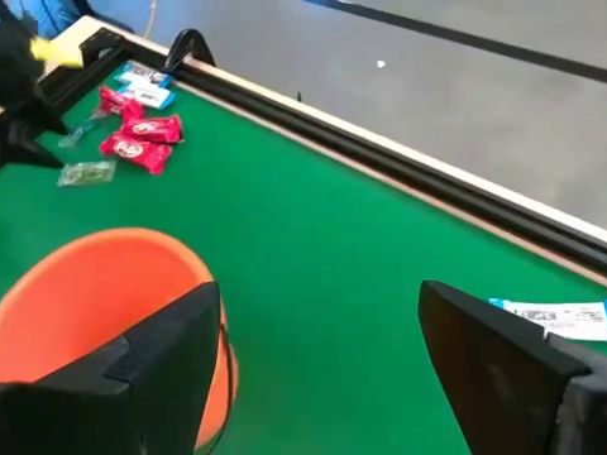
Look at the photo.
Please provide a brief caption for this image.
Robot gripper above a green tabletop

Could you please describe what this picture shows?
A dark gripper is positioned over a green surface holding a round orange container and several small wrapped packets, with a grey floor visible beyond the edge.

What's the camera depth reading for the orange bucket @ (92, 303), in cm? No need to be exact. Format: JSON
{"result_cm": 31}

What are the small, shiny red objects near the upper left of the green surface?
They are small items in red wrappers, resembling wrapped candies.

